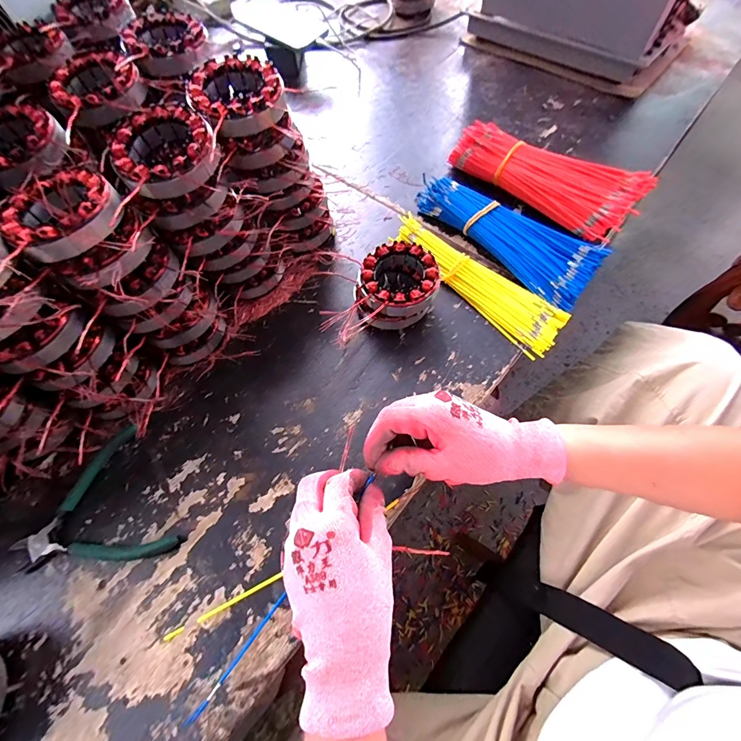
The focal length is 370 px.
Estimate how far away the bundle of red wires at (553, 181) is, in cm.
50.9
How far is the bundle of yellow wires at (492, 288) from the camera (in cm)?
45.9
